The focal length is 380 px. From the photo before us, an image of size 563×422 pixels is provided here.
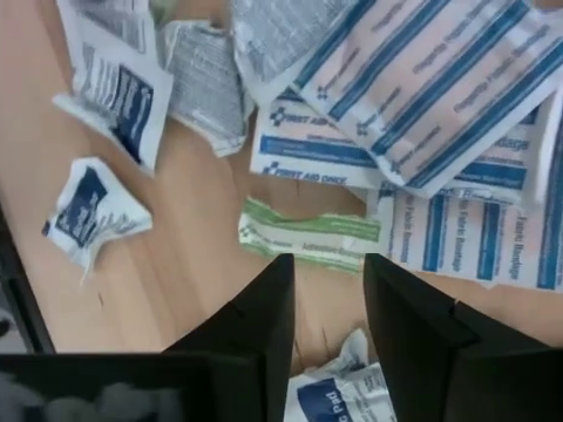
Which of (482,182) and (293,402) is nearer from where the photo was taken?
(482,182)

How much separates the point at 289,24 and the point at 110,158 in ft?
0.306

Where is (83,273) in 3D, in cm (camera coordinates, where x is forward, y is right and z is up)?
(18.2, -9.2, -2.9)

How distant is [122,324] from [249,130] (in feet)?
0.367

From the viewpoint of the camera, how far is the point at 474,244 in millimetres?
111

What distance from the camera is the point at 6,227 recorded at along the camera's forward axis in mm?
193

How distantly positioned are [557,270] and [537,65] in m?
0.056

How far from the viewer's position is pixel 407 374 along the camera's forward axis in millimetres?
76

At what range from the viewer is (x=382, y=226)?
12.1cm

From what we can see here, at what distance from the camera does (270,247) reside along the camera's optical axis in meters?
0.142

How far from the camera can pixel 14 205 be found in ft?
0.620

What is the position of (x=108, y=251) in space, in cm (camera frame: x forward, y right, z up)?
(17.4, -7.7, -1.8)

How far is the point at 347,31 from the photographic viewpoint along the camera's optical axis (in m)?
0.114

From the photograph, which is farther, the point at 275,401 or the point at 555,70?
the point at 555,70

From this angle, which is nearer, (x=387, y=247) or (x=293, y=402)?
(x=387, y=247)

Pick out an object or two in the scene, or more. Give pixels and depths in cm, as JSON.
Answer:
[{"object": "greenish packet", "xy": [306, 232], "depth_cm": 13.4}]

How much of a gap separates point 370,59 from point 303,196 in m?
0.050

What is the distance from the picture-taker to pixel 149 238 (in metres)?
0.165
